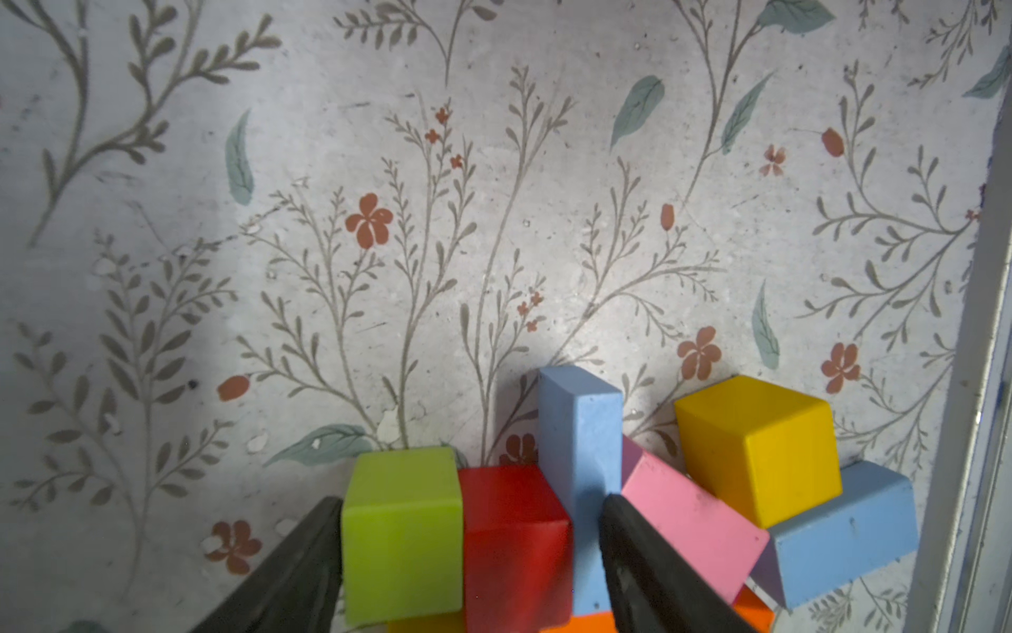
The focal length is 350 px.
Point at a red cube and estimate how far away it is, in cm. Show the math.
Position in the image: (513, 536)
Edges: (463, 551), (572, 547)
Size in pixels = sqrt((572 - 463)**2 + (551 - 547)**2) = 109 px
Physical size ~ 2.8 cm
Depth = focal length * physical size / size in pixels = 350 * 2.8 / 109 = 9.0 cm
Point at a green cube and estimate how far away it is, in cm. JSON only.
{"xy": [402, 531], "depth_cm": 8.2}
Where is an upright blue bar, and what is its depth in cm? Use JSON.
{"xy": [580, 427], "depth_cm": 9.2}
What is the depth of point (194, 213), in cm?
9.5
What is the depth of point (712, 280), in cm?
12.0
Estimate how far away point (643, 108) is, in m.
0.110
